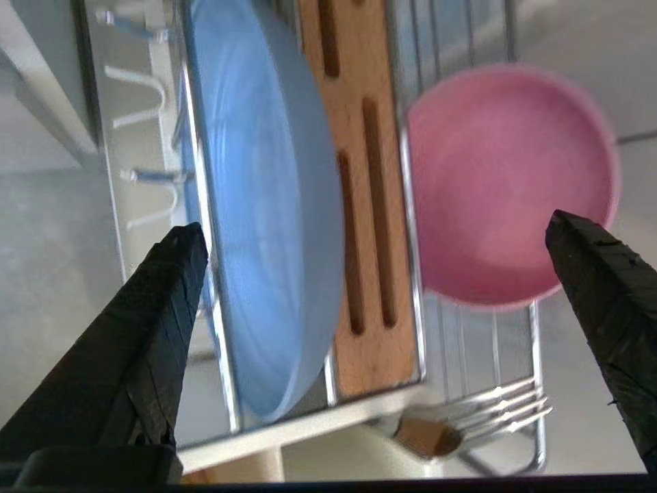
From point (599, 411), how far is point (358, 80)?
(A) 313 millimetres (B) 124 millimetres (C) 197 millimetres
Answer: A
From this vantage point, how far off is point (599, 411)?
(A) 598 millimetres (B) 337 millimetres
Answer: B
Depth reading at point (358, 80)?
(A) 107 millimetres (B) 211 millimetres
Answer: B
